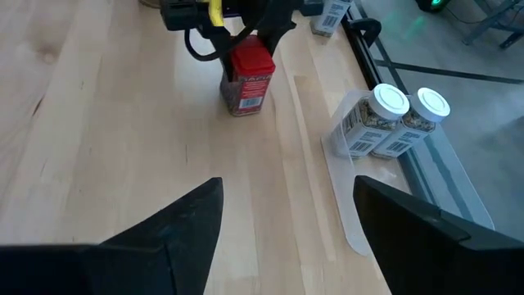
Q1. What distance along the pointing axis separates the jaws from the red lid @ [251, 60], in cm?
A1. 22.6 cm

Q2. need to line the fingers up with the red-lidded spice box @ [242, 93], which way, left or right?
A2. left

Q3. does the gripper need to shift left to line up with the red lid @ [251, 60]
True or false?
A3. true

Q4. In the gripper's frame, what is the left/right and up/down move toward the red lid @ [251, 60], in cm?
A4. left: 2.2 cm, then up: 4.4 cm

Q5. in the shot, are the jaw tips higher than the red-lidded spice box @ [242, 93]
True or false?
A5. false

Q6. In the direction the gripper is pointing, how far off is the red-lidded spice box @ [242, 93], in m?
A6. 0.228 m

